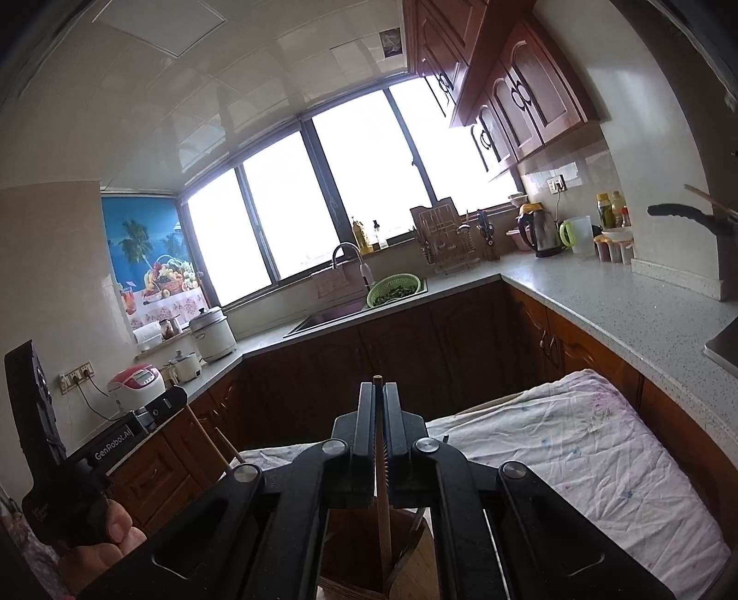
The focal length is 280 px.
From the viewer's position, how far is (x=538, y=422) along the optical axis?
1.228ft

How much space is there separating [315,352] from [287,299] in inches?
29.29

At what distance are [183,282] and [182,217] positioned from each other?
2.147ft

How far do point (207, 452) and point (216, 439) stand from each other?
9.0cm

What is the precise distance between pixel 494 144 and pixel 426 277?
0.91 meters

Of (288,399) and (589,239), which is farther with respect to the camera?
(288,399)

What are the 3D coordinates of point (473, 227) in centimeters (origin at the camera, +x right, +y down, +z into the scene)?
(57.3, -51.8, 151.8)

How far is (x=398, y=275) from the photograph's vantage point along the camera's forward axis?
165.8 centimetres

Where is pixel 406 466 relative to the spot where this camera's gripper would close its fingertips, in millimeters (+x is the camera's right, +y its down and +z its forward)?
(8, 8, -53)

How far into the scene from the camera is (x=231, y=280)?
7.385 ft

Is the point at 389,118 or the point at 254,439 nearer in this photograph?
the point at 254,439

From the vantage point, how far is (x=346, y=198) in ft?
6.40

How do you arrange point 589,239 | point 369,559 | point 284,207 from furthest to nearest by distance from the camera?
point 284,207
point 589,239
point 369,559

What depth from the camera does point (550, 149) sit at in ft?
3.26

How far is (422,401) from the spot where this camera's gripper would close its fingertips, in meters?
1.39

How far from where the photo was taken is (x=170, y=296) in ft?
5.94

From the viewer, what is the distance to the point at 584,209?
1046mm

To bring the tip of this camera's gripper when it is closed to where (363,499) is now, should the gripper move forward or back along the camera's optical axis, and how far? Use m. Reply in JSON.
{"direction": "back", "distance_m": 0.062}

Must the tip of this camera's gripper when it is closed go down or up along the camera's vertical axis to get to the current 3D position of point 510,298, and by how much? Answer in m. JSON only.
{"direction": "up", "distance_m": 0.116}

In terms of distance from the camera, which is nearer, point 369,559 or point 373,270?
point 369,559

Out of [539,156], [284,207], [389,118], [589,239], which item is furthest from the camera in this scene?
[284,207]

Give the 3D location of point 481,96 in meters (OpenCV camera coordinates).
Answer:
(0.542, -1.118, 1.039)

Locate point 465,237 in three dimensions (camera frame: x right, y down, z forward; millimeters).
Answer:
(522, -455, 1535)

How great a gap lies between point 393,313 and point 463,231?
0.67m

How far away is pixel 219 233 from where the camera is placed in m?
2.15

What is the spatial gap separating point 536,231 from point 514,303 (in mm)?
403

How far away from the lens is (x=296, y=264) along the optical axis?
2.15m
